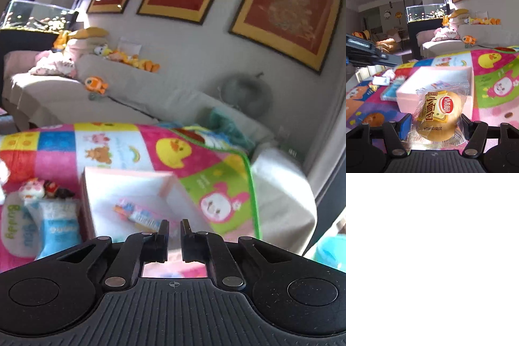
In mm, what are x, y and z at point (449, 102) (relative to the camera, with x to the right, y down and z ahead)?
(17, 16, 122)

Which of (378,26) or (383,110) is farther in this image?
(378,26)

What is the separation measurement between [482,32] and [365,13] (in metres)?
5.126

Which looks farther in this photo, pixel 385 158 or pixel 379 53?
pixel 379 53

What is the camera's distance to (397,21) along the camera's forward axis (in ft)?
15.181

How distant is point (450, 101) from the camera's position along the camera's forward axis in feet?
0.403

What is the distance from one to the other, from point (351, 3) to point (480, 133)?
17.786ft

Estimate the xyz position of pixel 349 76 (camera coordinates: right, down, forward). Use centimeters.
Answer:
(-204.2, -24.7, 254.1)

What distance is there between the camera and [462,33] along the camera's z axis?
1.788 m

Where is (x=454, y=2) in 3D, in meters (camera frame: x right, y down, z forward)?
(0.451, -1.759, 2.116)

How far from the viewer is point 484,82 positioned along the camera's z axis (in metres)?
0.416

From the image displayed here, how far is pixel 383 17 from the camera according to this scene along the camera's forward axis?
4.415m

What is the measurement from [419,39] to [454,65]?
1847 millimetres

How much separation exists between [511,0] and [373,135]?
5.205ft

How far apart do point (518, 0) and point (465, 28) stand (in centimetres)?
97.7

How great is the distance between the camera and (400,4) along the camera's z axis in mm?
4346

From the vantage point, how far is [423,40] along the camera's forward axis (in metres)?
2.189

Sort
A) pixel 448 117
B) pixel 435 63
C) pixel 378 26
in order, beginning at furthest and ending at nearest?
pixel 378 26
pixel 435 63
pixel 448 117

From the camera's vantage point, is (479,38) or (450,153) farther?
(479,38)

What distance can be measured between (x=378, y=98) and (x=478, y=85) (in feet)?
1.203

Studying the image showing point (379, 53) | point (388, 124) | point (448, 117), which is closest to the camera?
point (388, 124)

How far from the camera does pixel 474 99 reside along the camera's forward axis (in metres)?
0.358

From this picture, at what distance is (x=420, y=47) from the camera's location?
2187 millimetres
